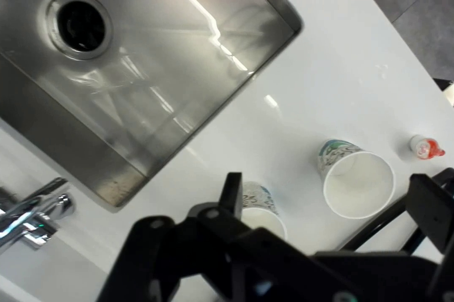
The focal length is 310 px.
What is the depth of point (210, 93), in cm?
60.4
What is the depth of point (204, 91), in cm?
60.3
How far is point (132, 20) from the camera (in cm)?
56.2
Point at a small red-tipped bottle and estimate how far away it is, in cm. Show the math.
Location: (425, 147)
Opposite edges: (424, 159), (429, 138)
Apparent size = sqrt((429 - 424)**2 + (159 - 138)**2) = 22 px
Real size ~ 3.3 cm
Depth = focal length * real size / apparent size = 310 * 3.3 / 22 = 46.5 cm
